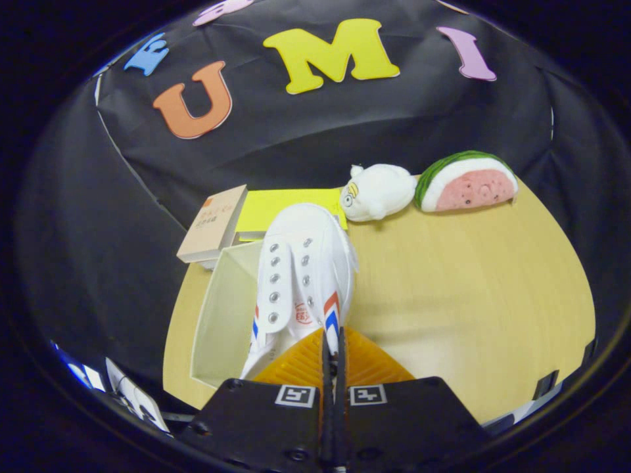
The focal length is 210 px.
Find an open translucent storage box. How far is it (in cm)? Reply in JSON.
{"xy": [217, 322], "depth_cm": 28.3}
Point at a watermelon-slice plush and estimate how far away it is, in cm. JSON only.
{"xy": [466, 182], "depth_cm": 40.3}
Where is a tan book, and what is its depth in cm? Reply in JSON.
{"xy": [211, 225], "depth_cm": 49.1}
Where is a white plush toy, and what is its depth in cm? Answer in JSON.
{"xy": [376, 192], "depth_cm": 45.8}
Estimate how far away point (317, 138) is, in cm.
60.3
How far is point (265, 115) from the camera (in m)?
0.515
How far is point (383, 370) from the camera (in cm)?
8.5
